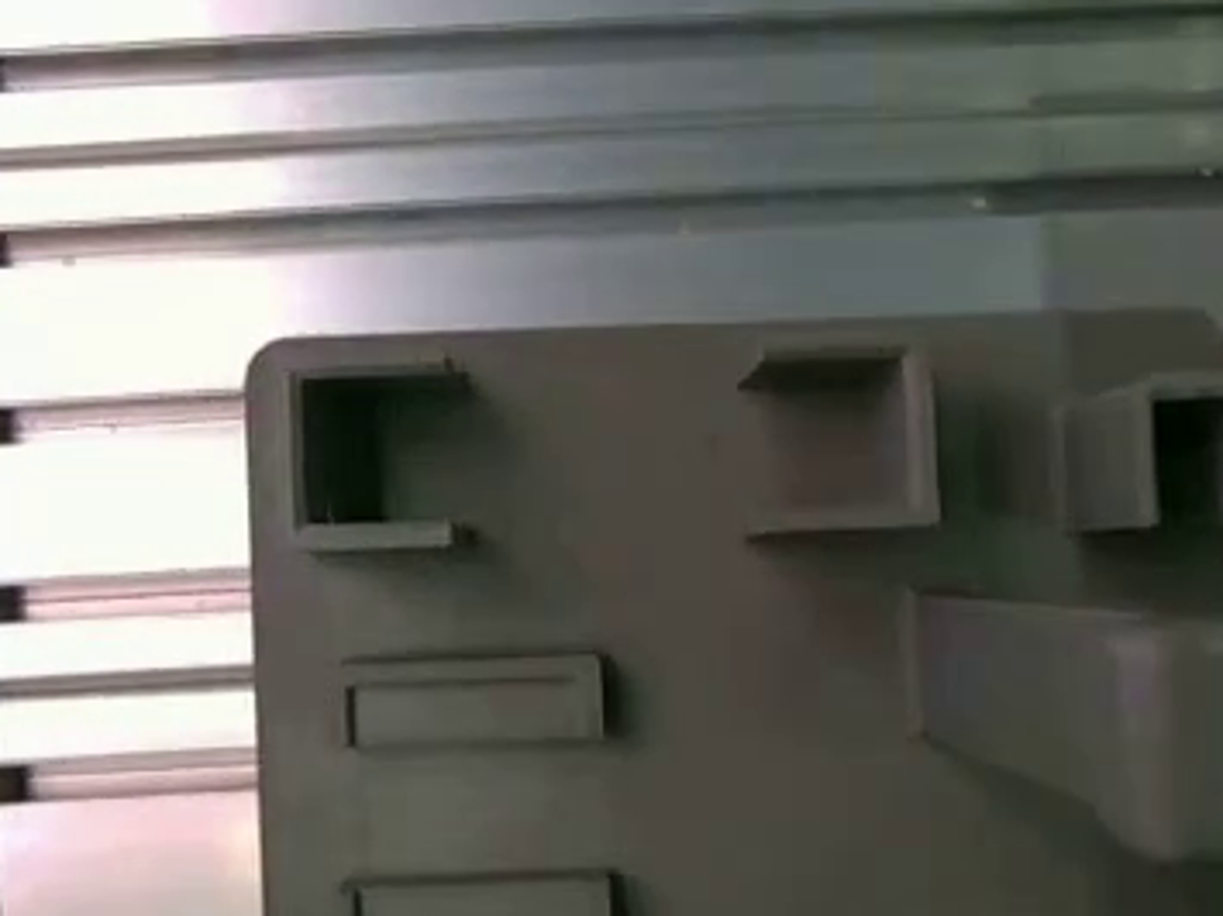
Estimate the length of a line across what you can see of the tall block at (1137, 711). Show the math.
True size ≈ 2.8 cm
Opposite edges: (1129, 843), (1144, 616)
Size in pixels = √((1144 - 1129)² + (843 - 616)²) = 227 px
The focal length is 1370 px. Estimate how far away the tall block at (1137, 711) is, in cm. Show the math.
Distance from the camera = focal length × true size / size in pixels = 1370 × 2.8 / 227 = 16.9 cm
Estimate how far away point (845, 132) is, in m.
0.308
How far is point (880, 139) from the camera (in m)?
0.309
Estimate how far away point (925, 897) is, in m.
0.297
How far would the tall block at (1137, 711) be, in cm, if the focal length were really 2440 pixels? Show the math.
Distance from the camera = focal length × true size / size in pixels = 2440 × 2.8 / 227 = 30.1 cm
